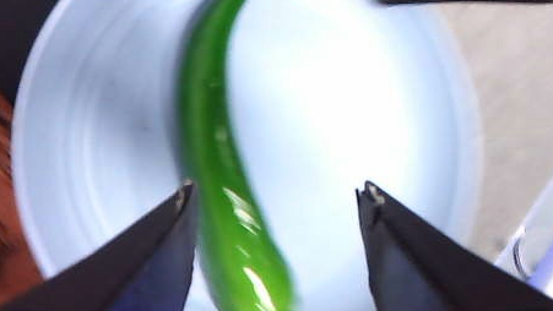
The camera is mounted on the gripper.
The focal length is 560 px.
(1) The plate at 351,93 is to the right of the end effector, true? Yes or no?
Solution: Yes
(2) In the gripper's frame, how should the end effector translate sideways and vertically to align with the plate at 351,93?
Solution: 1.7 inches right / 2.0 inches down
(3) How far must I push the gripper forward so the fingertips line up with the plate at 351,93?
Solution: 8.2 inches
